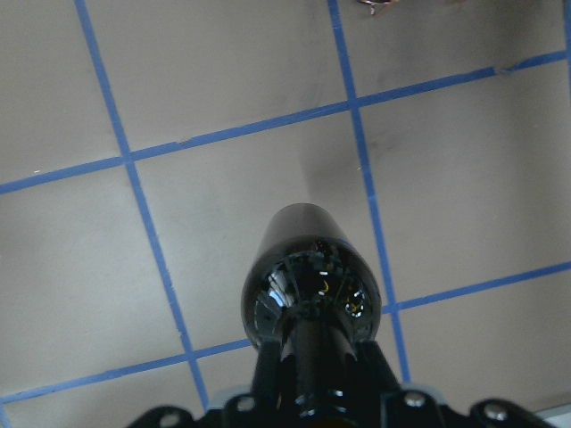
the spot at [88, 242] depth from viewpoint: 17.7 inches
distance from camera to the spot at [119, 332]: 18.7 inches
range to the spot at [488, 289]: 19.1 inches
